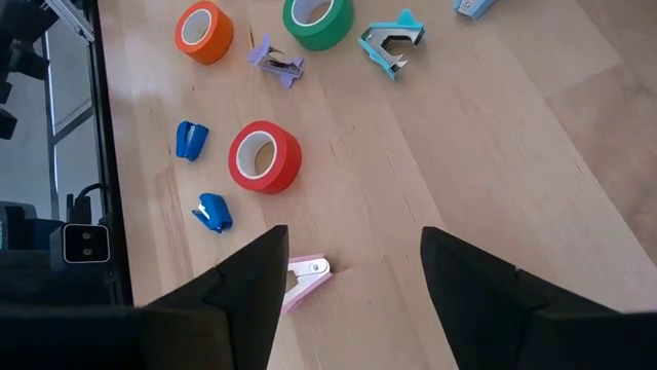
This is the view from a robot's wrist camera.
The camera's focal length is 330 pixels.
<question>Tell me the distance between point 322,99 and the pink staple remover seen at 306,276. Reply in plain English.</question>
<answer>The segment joining point 322,99 and the pink staple remover seen at 306,276 has a length of 154 mm.</answer>
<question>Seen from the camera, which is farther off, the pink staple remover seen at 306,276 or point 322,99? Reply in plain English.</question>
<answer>Of the pink staple remover seen at 306,276 and point 322,99, the more distant from the viewpoint is point 322,99.</answer>
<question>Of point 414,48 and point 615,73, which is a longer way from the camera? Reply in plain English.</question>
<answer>As for point 414,48 and point 615,73, the farther away is point 414,48.</answer>
